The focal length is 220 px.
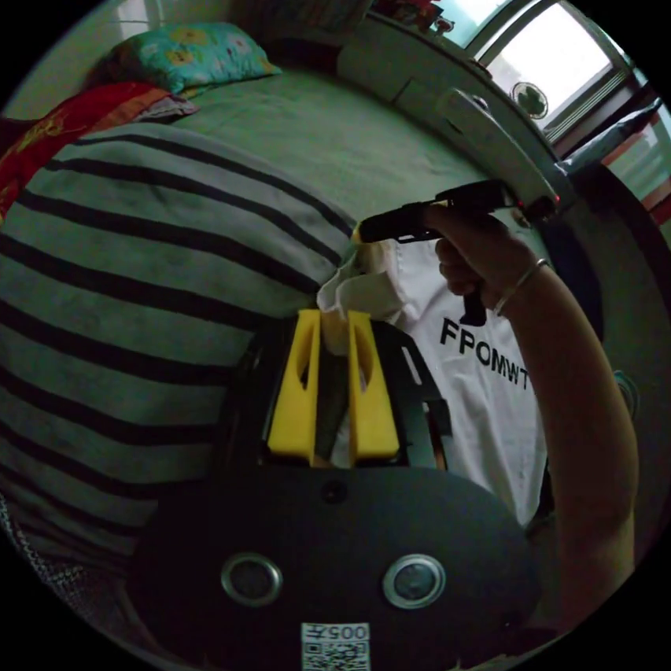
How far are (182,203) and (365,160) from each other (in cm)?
56.2

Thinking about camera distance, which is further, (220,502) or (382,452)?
(382,452)

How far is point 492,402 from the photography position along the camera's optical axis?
409mm

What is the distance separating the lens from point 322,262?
0.20 m

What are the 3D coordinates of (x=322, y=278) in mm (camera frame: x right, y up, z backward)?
(-13, 53, -202)

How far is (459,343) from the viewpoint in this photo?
0.41m

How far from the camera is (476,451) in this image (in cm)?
36.4

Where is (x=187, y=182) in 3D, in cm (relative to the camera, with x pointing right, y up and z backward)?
(-12.0, 12.1, -12.9)

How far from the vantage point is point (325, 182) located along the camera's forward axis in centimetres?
40.0

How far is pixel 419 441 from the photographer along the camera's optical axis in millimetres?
65

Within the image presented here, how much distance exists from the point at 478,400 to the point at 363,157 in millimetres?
672

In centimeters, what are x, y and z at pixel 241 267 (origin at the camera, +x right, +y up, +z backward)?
(-7.1, 5.1, -15.4)

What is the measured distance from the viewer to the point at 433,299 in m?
0.39

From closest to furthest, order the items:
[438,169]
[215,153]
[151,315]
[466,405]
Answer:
1. [151,315]
2. [215,153]
3. [466,405]
4. [438,169]

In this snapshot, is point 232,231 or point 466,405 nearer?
point 232,231

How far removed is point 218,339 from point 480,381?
48.4 cm

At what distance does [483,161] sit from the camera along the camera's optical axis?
41.51 inches

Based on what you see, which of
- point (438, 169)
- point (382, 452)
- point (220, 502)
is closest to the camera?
point (220, 502)

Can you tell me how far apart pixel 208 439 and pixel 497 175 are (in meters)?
2.02

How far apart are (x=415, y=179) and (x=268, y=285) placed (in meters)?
0.68

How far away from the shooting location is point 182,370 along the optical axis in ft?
0.42

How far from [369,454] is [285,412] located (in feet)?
0.10

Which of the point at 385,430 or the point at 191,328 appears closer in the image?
the point at 385,430
